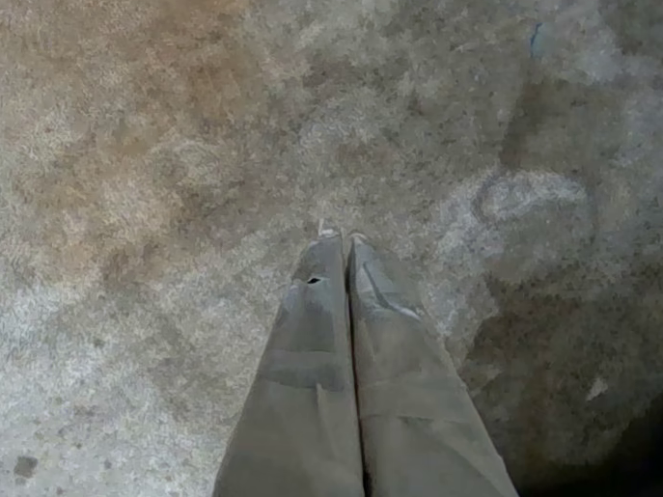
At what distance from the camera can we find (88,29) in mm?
465

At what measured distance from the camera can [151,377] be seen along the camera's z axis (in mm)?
508

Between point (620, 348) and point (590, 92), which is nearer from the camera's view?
point (590, 92)

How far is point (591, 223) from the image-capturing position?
0.502m

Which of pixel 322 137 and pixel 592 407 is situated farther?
pixel 592 407

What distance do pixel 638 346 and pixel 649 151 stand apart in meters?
0.155

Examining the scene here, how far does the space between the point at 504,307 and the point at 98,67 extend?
1.201 feet

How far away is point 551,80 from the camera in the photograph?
1.587 feet

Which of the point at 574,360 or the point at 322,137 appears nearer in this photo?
the point at 322,137

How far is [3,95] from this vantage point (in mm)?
470

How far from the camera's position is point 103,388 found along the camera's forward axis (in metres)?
0.509

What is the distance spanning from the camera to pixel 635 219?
0.503 m

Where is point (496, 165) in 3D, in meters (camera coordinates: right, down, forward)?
(0.124, -0.062, 0.492)

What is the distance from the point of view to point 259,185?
0.487 m

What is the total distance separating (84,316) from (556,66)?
1.358ft

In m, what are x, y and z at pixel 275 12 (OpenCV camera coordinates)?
(-0.043, -0.173, 0.468)

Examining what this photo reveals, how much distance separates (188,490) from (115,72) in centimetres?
35.1

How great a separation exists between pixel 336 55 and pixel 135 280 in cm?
23.4

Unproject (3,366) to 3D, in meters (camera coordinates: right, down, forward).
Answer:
(-0.279, 0.100, 0.504)

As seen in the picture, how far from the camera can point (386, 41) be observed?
18.68 inches

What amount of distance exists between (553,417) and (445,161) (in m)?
0.232
